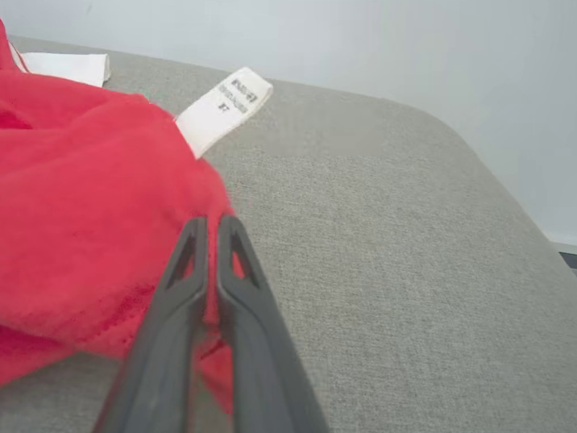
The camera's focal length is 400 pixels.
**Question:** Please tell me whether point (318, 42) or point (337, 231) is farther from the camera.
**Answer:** Point (318, 42)

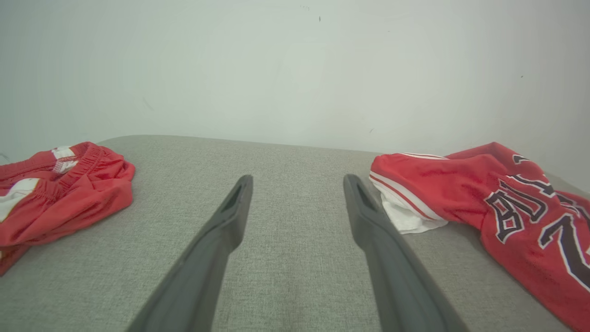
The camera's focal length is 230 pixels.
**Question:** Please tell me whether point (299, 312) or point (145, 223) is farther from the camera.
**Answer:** Point (145, 223)

